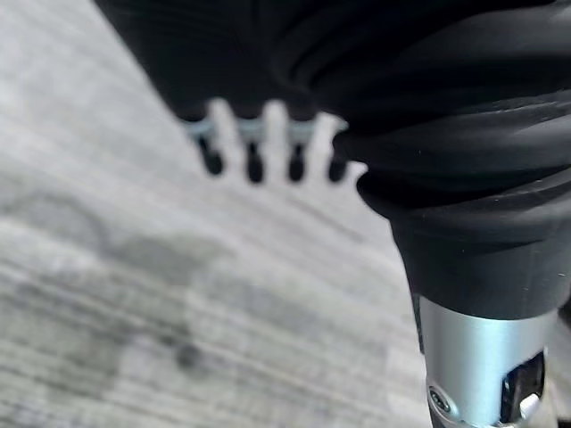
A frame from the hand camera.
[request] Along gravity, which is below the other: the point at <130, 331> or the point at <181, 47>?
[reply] The point at <130, 331>.
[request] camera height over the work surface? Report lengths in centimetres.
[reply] 28.0 cm.
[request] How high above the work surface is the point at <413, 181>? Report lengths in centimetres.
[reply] 24.5 cm.
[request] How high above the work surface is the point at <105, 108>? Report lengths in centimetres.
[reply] 0.0 cm.
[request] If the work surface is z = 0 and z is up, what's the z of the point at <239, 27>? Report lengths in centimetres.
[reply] 23.7 cm.
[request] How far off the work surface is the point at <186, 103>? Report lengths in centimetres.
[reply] 19.6 cm.
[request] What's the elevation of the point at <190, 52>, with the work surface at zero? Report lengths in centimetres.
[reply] 22.2 cm.
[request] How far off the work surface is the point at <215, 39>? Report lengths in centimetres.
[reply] 23.0 cm.
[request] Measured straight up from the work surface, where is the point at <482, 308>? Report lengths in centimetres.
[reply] 23.7 cm.
